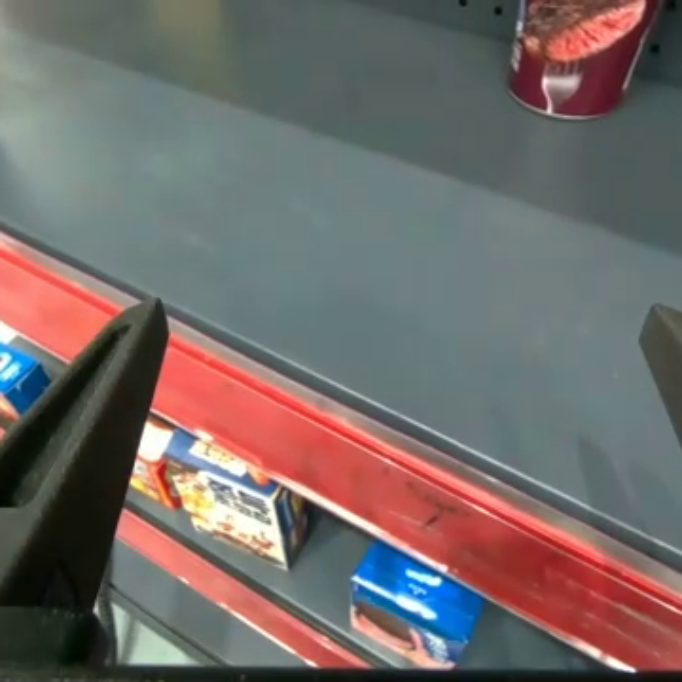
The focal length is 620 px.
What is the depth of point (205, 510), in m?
0.609
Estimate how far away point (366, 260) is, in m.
0.304
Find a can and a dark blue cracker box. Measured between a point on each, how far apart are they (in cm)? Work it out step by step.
Can: at (580, 36), depth ~ 34.3 cm
Dark blue cracker box: at (415, 609), depth ~ 46.9 cm
Gap across the image ~ 38.2 cm
Depth gap = 46.9 - 34.3 = 12.6 cm
Distance = sqrt(gap across the image**2 + depth gap**2) = sqrt(38.2**2 + 12.6**2) = 40.2 cm
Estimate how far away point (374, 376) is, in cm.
26.3
